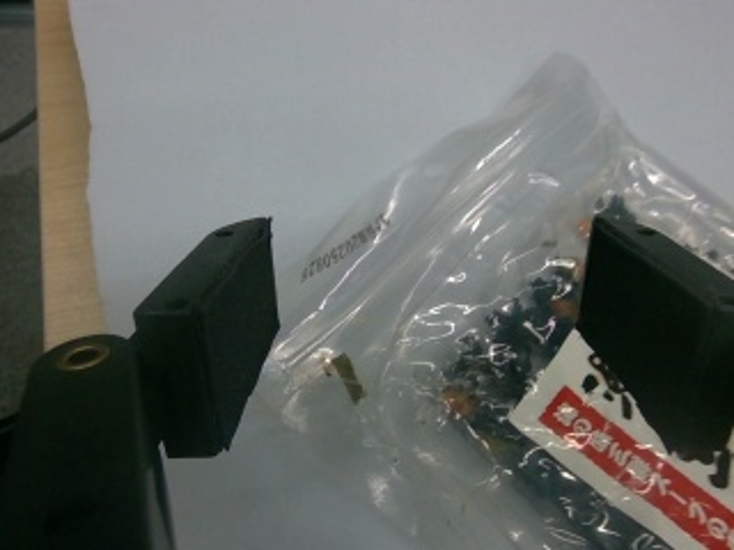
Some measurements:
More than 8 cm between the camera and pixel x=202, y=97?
yes
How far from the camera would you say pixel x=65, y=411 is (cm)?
approx. 6 cm
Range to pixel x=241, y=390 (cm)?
approx. 9 cm
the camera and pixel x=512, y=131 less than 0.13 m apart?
no
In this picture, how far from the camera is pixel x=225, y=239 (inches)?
approx. 4 in
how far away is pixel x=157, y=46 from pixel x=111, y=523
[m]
approx. 0.18 m
